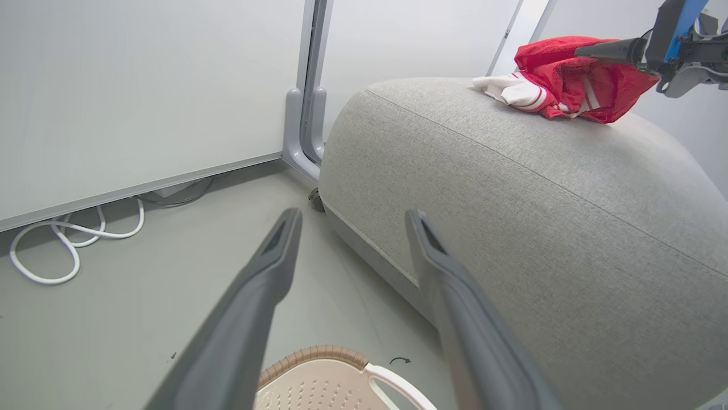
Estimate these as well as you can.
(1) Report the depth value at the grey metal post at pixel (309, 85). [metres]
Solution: 0.677 metres
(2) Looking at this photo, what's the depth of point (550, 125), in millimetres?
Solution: 355 millimetres
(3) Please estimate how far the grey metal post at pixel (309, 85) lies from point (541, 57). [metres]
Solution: 0.484 metres
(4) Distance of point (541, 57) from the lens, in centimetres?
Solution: 40.2 centimetres
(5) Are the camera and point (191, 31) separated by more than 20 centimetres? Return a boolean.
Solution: True
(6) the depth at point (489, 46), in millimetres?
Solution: 1220 millimetres
